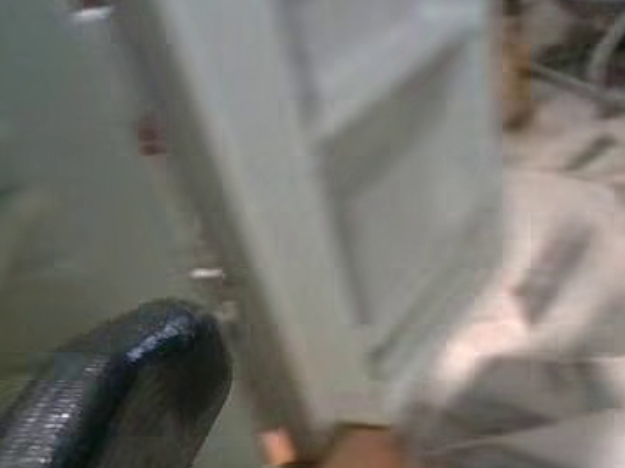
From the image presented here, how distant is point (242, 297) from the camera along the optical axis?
62.6 centimetres

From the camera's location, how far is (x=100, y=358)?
76 mm

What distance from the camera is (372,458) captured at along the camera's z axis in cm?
79.0

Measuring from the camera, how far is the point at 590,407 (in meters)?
0.988

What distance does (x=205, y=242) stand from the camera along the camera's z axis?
0.596 m

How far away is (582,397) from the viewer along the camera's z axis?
1008 millimetres

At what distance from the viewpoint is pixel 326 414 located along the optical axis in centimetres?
76.4

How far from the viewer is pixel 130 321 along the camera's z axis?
9.0 centimetres

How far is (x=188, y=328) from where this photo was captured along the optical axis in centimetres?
9.0
